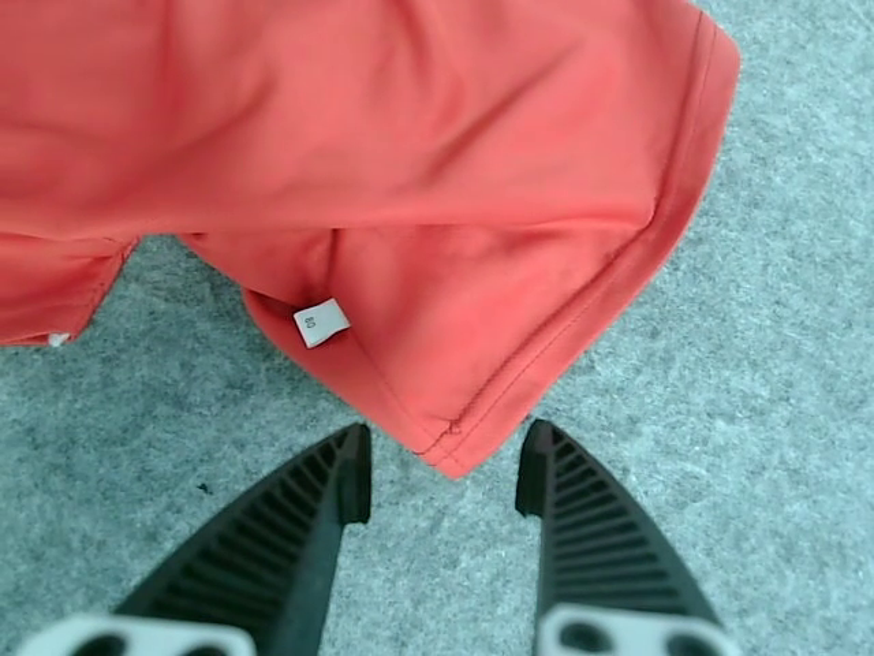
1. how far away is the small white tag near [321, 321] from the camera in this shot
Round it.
Approximately 19 cm.
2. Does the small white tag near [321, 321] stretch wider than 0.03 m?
no
